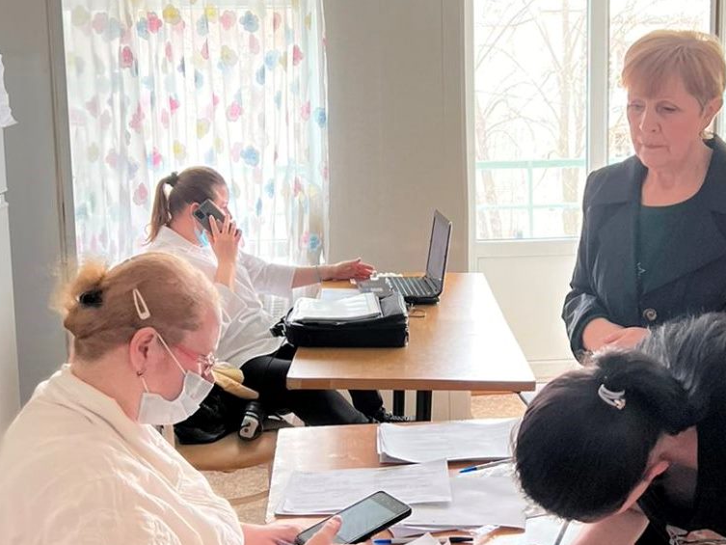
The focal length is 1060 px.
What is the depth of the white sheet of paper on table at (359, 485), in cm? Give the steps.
Edge pixels: (279, 496), (451, 484)
True size ≈ 28.9 cm
Apparent size = √((451 - 279)² + (496 - 484)²) = 172 px
Distance = focal length × true size / apparent size = 1060 × 28.9 / 172 = 178.1 cm
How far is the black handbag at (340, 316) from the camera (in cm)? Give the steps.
Edge pixels: (272, 327), (408, 327)
True size ≈ 33.7 cm
Apparent size = 408 - 272 = 136 px
Distance = focal length × true size / apparent size = 1060 × 33.7 / 136 = 262.7 cm
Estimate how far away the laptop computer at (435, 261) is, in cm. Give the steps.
Edge pixels: (362, 291), (444, 215)
True size ≈ 34.5 cm
Apparent size = √((444 - 362)² + (291 - 215)²) = 112 px
Distance = focal length × true size / apparent size = 1060 × 34.5 / 112 = 326.5 cm
